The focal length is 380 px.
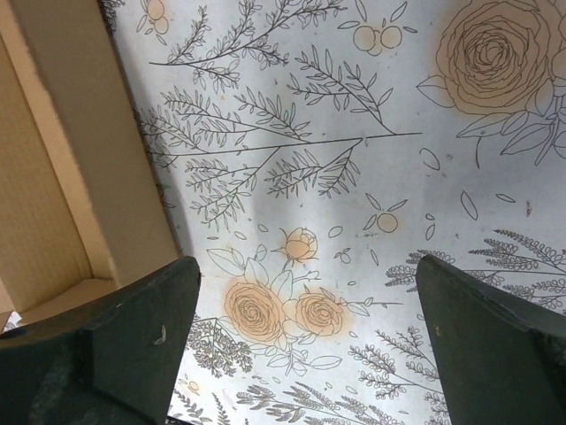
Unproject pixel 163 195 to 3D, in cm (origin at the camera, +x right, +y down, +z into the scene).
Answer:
(-6.8, -1.0, 22.4)

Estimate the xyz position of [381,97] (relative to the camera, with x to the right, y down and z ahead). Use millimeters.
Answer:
(40, -46, 153)

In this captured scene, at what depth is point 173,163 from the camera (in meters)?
0.213

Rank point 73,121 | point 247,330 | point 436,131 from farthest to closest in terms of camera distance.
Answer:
point 247,330, point 73,121, point 436,131

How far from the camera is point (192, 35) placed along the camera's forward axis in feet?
0.602

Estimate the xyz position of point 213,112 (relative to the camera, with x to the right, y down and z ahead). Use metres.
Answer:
(-0.034, -0.049, 0.192)

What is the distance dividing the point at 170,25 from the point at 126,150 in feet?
0.215

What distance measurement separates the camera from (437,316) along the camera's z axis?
0.404 feet

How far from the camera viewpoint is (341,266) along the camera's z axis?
18.6 centimetres

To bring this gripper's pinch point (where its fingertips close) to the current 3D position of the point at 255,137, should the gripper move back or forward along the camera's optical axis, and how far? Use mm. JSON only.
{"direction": "forward", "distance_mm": 37}

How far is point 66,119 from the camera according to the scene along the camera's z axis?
17.3 centimetres

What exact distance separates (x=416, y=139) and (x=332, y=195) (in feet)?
0.148

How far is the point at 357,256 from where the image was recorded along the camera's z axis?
0.180 meters

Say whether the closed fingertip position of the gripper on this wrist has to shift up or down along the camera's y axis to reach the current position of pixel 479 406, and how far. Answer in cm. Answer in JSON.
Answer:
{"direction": "down", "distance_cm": 2.9}

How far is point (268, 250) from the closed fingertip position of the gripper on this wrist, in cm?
5.7

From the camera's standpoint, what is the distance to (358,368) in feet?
0.657

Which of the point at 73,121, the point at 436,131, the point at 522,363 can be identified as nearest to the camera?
the point at 522,363

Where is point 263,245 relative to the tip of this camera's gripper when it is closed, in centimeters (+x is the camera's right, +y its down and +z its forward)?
(-2.0, -0.2, 5.5)

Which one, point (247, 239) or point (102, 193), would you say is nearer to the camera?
point (102, 193)

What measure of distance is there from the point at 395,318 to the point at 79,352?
0.143 meters

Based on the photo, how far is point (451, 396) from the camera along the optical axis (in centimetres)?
11.1

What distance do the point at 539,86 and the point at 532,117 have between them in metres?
0.011

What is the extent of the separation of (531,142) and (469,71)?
0.035m

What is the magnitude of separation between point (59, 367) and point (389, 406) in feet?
0.586

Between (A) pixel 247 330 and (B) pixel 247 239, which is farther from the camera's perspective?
(A) pixel 247 330

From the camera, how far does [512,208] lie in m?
0.143

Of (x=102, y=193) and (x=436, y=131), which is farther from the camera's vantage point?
(x=102, y=193)
